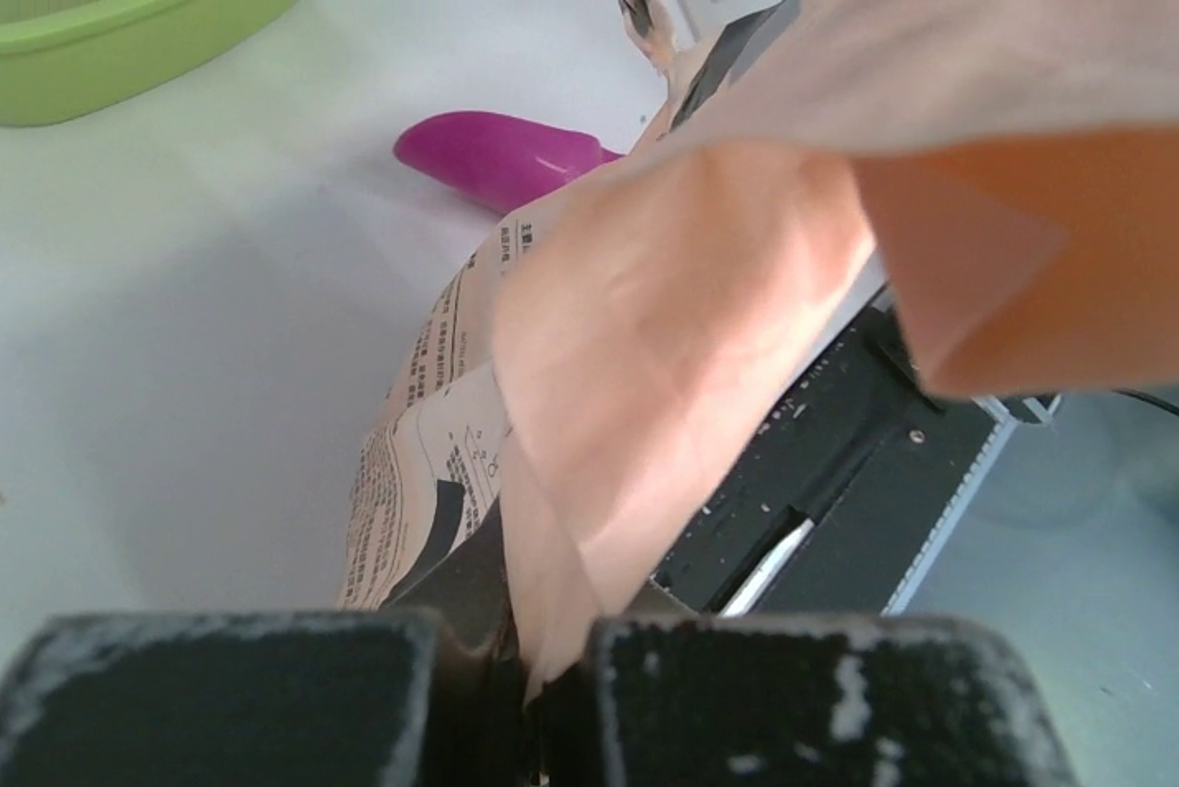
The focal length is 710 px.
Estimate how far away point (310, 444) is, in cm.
33.4
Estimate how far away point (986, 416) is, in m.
0.482
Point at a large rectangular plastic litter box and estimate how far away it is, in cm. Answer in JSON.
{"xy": [22, 61], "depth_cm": 29.8}
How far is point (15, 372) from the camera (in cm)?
30.4
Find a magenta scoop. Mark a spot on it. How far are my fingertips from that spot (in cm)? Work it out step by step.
Where the fingertips would meet: at (540, 483), depth ≈ 14.9 cm
Magenta scoop: at (507, 157), depth ≈ 37.4 cm
Ahead = object depth - fingertip depth = 37.4 - 14.9 = 22.5 cm
Right of the fingertips ≈ -2.0 cm
Down from the fingertips ≈ -14.5 cm
Total distance = sqrt(ahead^2 + right^2 + down^2) = sqrt(22.5^2 + (-2.0)^2 + (-14.5)^2) = 26.8 cm
